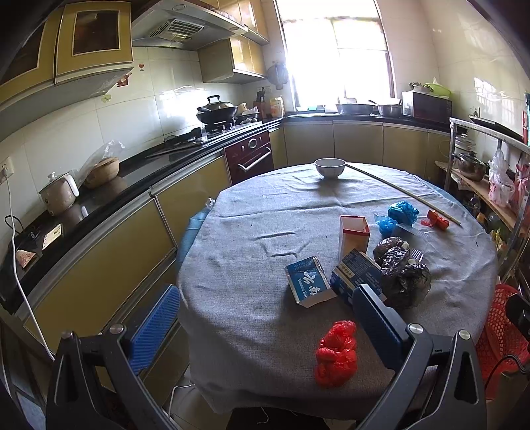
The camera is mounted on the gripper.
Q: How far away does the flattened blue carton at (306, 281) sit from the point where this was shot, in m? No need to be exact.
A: 0.29m
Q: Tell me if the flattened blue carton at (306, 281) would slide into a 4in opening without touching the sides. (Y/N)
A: Y
